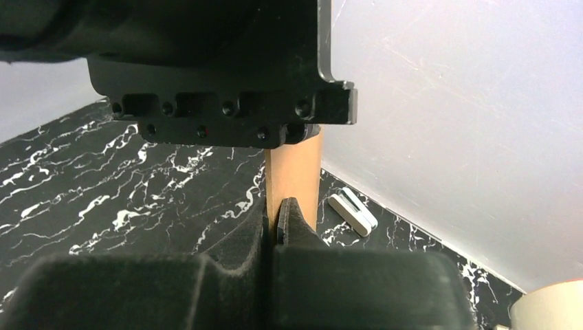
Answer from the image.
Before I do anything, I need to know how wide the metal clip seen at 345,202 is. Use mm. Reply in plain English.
The physical width of the metal clip seen at 345,202 comes out to 52 millimetres.

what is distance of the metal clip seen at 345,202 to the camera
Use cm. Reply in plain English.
Relative to the camera, the metal clip seen at 345,202 sits at a depth of 60.9 centimetres.

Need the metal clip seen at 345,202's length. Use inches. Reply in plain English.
At its longest, the metal clip seen at 345,202 measures roughly 3.9 inches.

